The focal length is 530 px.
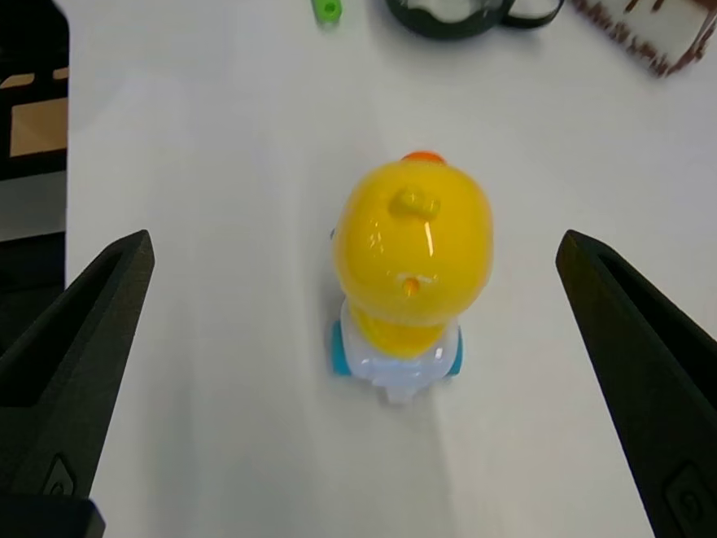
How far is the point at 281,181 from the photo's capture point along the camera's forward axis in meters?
0.293

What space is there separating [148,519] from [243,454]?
52 millimetres

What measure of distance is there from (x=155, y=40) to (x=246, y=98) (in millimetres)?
72

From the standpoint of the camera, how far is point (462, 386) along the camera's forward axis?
10.62 inches

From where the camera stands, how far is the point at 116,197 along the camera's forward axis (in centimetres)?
28.1

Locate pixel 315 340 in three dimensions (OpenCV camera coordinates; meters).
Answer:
(-0.023, 0.036, 0.268)

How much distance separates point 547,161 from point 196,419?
23.7 centimetres

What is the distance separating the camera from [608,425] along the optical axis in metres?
0.270

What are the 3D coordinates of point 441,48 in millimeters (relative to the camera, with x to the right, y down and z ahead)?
(50, -135, 331)

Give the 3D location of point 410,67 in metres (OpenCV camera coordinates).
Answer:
(0.030, -0.121, 0.325)

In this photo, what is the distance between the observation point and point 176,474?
0.242 m

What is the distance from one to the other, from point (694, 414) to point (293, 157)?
0.247 m

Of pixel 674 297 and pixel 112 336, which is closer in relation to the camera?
pixel 112 336

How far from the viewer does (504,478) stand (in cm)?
25.7

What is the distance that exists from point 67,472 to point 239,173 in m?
0.232

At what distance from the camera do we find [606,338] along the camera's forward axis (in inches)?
4.31

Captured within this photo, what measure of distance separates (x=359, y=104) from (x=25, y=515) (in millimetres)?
288

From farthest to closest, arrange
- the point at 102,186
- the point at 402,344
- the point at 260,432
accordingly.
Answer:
the point at 102,186
the point at 260,432
the point at 402,344

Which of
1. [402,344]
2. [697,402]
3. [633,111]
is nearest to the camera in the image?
[697,402]

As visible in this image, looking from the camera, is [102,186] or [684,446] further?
[102,186]

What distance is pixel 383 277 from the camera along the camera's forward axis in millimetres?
154

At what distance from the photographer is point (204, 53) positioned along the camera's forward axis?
1.038 feet

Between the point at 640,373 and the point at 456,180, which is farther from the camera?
the point at 456,180
